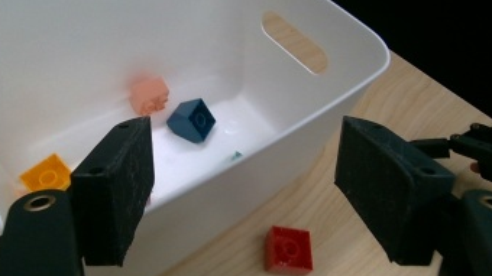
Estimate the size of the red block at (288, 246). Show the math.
Real size ≈ 3.4 cm
Edges: (288, 229), (288, 275)
Size in the image = 275 - 229 = 46 px
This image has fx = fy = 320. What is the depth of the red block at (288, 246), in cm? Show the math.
Depth = focal length × real size / size in the image = 320 × 3.4 / 46 = 23.7 cm
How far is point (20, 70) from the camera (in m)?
0.234
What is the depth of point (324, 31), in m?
0.253
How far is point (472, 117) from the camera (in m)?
0.416
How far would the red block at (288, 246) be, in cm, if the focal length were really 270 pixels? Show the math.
Depth = focal length × real size / size in the image = 270 × 3.4 / 46 = 20.0 cm
